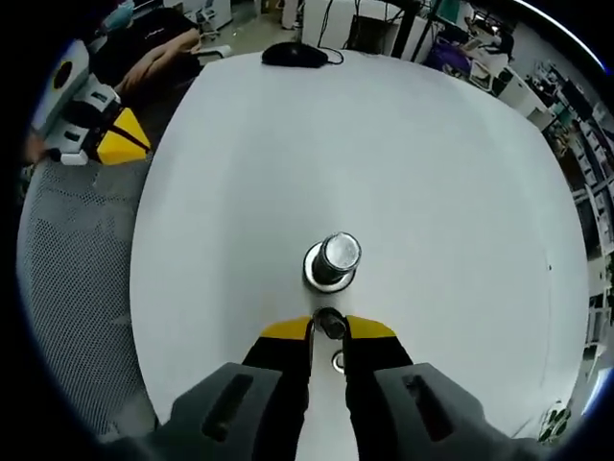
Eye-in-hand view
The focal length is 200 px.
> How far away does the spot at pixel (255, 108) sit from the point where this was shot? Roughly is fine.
0.21 m from the camera.
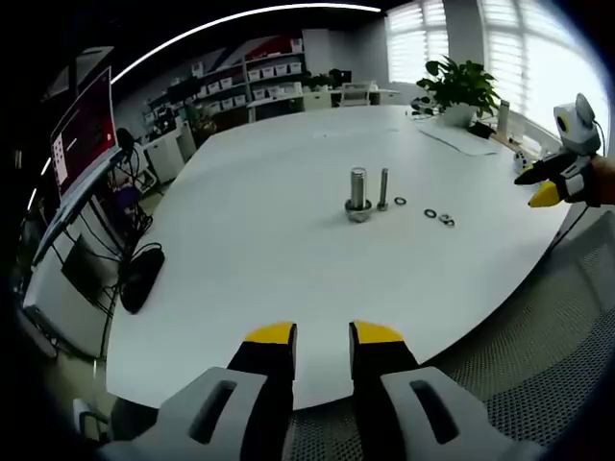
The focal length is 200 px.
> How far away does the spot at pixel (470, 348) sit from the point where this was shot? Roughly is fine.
0.13 m from the camera.
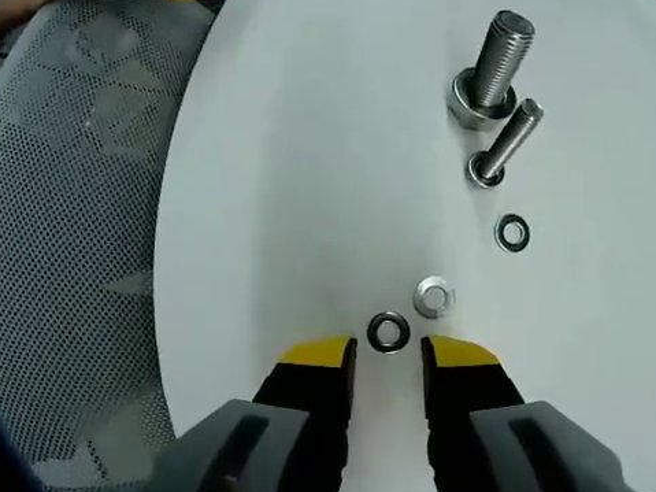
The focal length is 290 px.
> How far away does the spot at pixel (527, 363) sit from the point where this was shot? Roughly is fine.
0.11 m from the camera.
